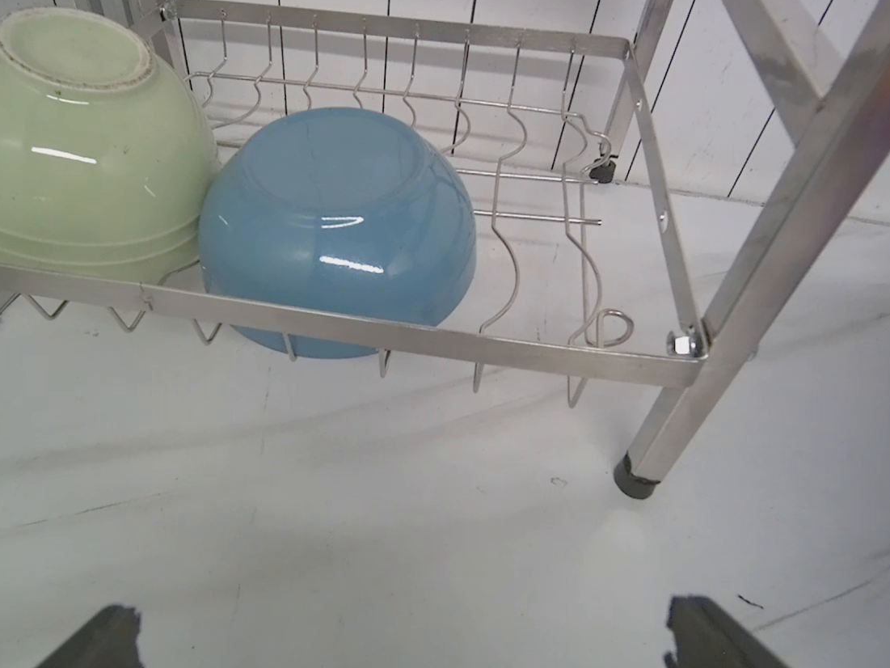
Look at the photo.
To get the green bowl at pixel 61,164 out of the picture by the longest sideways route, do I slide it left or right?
Right
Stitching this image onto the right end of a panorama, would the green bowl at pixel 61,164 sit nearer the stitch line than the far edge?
Yes
